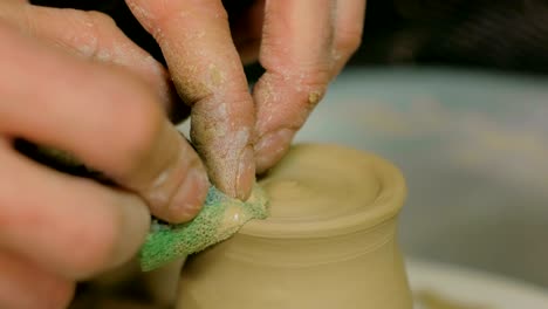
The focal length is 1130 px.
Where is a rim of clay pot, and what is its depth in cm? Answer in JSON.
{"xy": [341, 217], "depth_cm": 31.8}
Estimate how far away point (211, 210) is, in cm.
31.3
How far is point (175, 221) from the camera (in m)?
0.304
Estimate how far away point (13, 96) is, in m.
0.271
